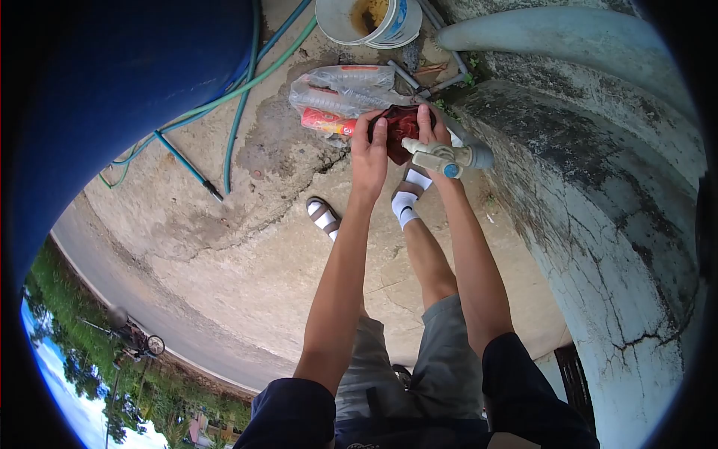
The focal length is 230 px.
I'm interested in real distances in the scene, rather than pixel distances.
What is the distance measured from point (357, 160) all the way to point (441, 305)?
1.138 feet

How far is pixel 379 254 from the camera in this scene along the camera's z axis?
1109 millimetres

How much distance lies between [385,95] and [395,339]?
5.757ft

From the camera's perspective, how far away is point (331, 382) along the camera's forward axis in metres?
0.249

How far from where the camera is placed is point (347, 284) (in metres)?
0.303

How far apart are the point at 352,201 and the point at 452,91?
63.1cm

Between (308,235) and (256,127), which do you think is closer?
(256,127)

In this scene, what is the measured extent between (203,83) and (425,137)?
59.6 centimetres

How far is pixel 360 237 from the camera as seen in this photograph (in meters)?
0.324

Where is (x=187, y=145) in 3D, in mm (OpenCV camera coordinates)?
(-795, -376, 761)

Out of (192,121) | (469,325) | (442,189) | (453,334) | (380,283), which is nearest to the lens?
(469,325)

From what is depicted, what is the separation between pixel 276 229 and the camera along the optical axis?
104.8 centimetres

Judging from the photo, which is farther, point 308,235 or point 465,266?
point 308,235

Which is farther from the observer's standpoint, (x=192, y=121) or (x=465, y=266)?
(x=192, y=121)

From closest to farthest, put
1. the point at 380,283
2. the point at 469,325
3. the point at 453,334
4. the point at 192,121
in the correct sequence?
1. the point at 469,325
2. the point at 453,334
3. the point at 192,121
4. the point at 380,283

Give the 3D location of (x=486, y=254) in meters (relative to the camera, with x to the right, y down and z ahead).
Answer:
(0.181, 0.037, 0.302)

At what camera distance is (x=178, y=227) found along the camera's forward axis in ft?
3.634

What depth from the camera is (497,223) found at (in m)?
0.897

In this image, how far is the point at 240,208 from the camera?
3.303ft

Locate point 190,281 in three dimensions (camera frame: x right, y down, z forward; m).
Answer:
(-1.455, 0.442, 1.491)

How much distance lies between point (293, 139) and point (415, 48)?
549 mm

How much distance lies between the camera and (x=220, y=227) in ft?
3.580

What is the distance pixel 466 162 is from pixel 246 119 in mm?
812
